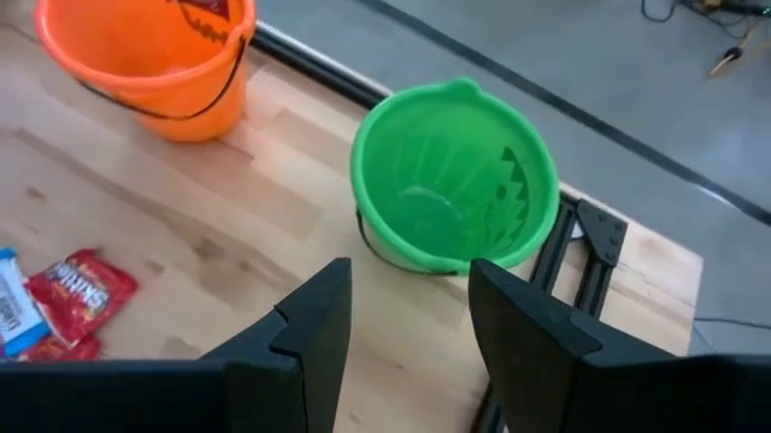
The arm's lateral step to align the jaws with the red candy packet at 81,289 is 27.6cm to the left.
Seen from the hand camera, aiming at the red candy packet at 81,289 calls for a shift down.
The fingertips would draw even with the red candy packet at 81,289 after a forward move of 20.0cm.
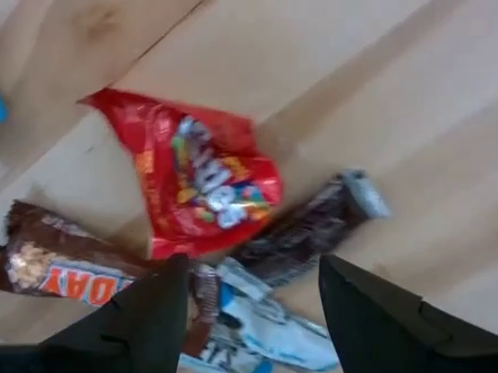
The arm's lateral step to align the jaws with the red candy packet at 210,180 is 1.5cm to the left.
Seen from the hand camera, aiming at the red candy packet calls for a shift up.
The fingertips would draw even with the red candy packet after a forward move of 3.3cm.
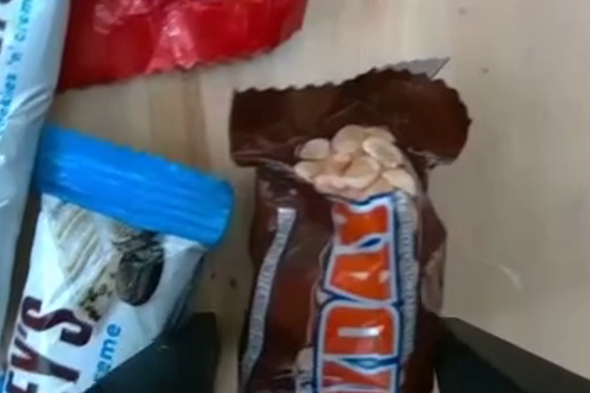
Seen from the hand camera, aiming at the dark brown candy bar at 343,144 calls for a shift up.
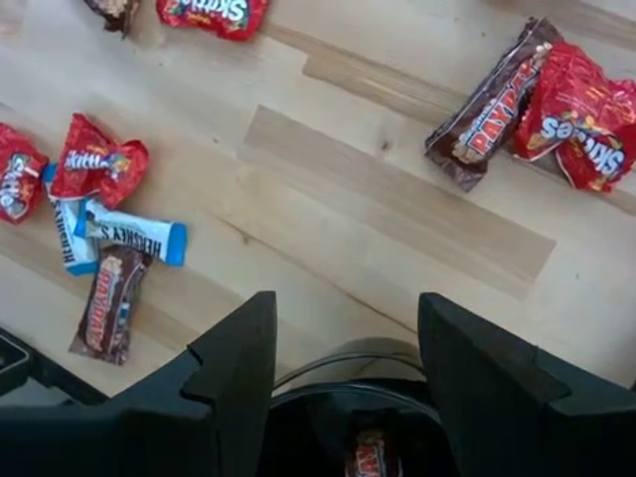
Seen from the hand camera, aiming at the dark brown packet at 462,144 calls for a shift up.
